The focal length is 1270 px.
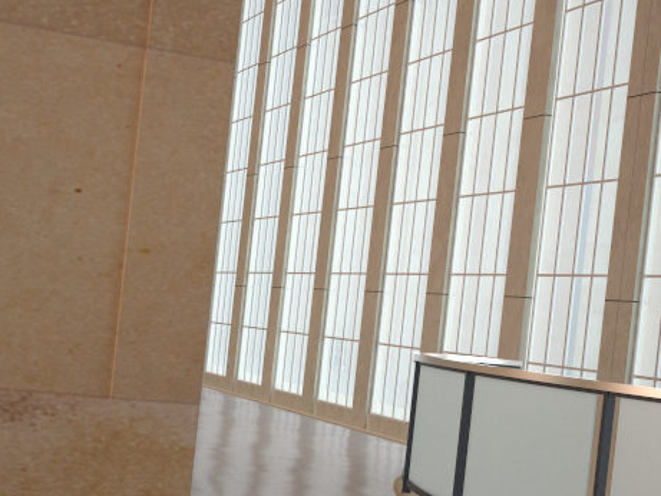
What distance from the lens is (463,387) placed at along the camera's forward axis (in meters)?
13.8

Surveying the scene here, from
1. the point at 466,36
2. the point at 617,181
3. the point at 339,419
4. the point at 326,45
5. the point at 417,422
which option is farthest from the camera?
the point at 326,45

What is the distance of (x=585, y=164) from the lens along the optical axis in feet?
76.2

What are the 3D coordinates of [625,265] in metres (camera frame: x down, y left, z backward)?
(0.31, -4.97, -21.51)

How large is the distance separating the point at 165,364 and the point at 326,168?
26958mm

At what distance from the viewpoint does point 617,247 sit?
858 inches

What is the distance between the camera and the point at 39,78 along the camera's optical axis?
7.29 metres

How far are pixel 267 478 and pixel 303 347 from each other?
1869 centimetres

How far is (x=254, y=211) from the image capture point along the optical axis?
39601 millimetres

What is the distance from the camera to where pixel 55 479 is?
23.8ft

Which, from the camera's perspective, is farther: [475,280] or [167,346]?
[475,280]

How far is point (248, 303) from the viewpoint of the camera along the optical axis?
129 ft

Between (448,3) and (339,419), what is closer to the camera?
(448,3)

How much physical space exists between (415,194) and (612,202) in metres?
7.77

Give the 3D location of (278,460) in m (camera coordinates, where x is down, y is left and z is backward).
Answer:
(3.06, 0.74, -18.06)

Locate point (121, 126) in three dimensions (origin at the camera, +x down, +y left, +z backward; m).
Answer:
(-0.71, 1.23, -7.47)

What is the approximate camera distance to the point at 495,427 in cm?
1292

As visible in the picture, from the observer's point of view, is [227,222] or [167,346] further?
[227,222]

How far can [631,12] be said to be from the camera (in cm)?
2262

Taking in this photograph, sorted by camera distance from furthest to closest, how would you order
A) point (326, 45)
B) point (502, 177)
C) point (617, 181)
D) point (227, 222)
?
point (227, 222) > point (326, 45) > point (502, 177) > point (617, 181)

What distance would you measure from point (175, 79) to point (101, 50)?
0.46 m

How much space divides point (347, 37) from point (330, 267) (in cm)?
609

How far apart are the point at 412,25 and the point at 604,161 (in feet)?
30.6
